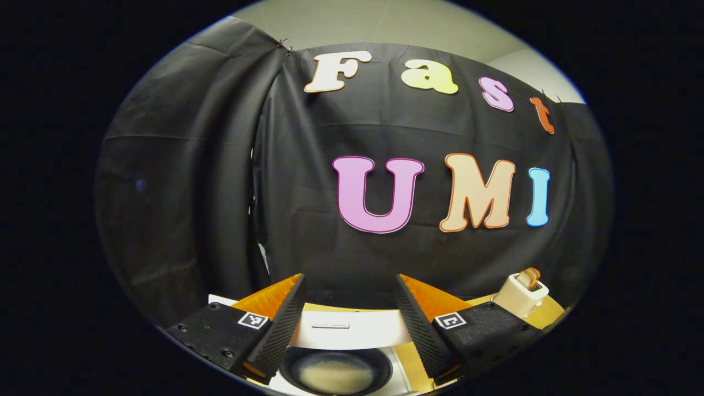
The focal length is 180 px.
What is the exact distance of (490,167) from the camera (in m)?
0.45

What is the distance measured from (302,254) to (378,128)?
0.56 metres

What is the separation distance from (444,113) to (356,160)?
1.178 ft

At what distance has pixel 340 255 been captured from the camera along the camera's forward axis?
0.57 m

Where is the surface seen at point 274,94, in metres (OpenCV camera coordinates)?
(-0.303, -0.477, 0.534)

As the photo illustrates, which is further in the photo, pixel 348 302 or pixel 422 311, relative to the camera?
pixel 348 302

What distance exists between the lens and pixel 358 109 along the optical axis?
536mm

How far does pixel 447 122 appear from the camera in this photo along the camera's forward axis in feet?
1.52

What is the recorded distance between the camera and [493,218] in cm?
47.6

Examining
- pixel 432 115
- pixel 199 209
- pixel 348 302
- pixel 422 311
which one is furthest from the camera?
pixel 348 302

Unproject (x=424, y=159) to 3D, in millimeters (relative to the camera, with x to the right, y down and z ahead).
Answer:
(226, -143, 491)

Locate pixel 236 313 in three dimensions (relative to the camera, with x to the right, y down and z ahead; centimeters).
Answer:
(-6.3, 7.0, 6.1)

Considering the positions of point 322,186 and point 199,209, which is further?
point 322,186

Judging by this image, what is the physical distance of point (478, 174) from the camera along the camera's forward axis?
458mm

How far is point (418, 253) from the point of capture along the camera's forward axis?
53.7 centimetres

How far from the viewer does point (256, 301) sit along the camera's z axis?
88 mm

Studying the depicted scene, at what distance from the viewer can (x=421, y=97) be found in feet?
1.56

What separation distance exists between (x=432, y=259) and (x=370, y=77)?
2.608 ft

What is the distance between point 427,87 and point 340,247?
2.370ft

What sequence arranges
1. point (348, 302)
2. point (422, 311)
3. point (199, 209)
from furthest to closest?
point (348, 302) > point (199, 209) > point (422, 311)

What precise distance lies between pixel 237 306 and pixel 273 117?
2.149 feet

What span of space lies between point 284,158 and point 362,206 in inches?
12.83
